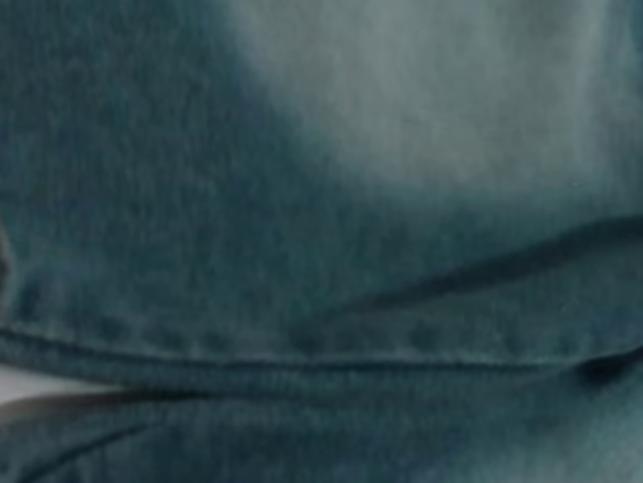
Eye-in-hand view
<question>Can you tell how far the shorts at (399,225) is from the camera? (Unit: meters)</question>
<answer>~0.297 m</answer>
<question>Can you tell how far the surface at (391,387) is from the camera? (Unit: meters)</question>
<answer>~0.254 m</answer>
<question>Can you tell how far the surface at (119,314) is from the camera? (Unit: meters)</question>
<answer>~0.231 m</answer>
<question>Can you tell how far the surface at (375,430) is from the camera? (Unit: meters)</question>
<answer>~0.274 m</answer>
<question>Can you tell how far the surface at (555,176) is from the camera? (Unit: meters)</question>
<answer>~0.347 m</answer>
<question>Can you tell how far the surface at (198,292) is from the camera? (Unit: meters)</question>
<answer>~0.250 m</answer>
